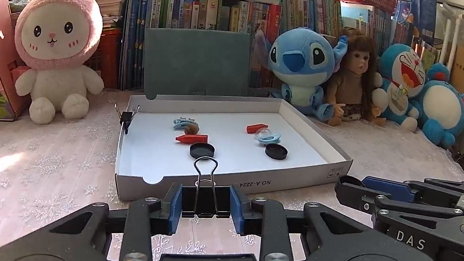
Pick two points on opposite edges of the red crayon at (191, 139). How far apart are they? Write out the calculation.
Actual size: about 4.6 cm
Edge pixels: (175, 139), (207, 139)
Size in the image = 207 - 175 = 32 px
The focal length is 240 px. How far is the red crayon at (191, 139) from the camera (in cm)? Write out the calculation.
Distance = focal length * actual size / size in the image = 240 * 4.6 / 32 = 34.5 cm
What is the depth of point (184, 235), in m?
0.210
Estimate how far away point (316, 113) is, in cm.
48.2
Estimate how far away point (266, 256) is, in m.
0.061
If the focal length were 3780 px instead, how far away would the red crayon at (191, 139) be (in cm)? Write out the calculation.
Distance = focal length * actual size / size in the image = 3780 * 4.6 / 32 = 543.4 cm
